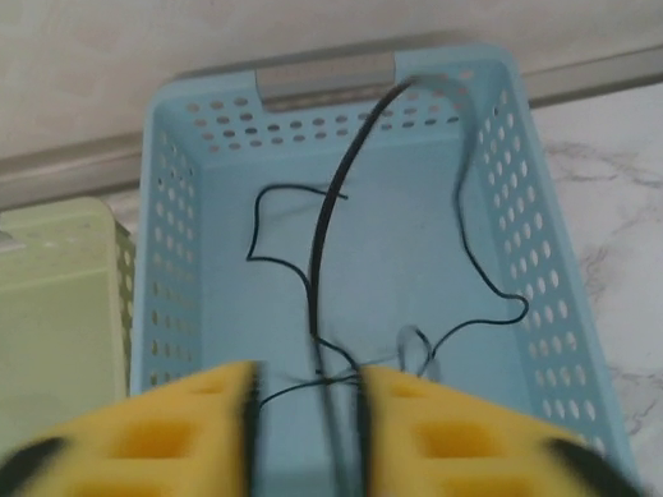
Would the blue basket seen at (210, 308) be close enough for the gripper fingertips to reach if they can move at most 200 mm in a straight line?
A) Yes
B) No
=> B)
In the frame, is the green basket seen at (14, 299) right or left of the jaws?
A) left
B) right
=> A)
